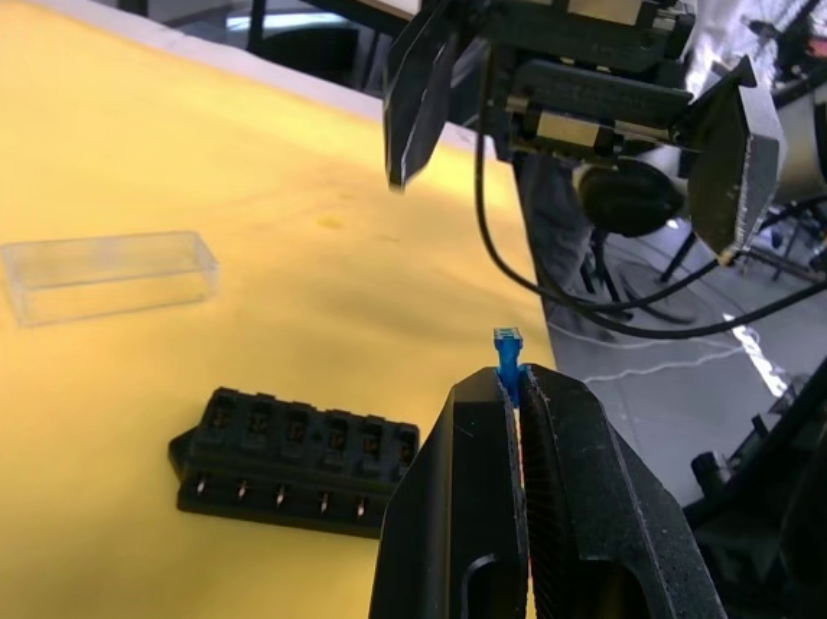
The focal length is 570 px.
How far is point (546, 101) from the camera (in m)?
0.16
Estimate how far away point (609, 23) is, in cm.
15.8
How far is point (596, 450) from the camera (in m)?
0.07
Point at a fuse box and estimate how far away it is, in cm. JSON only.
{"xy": [296, 461], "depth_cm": 21.6}
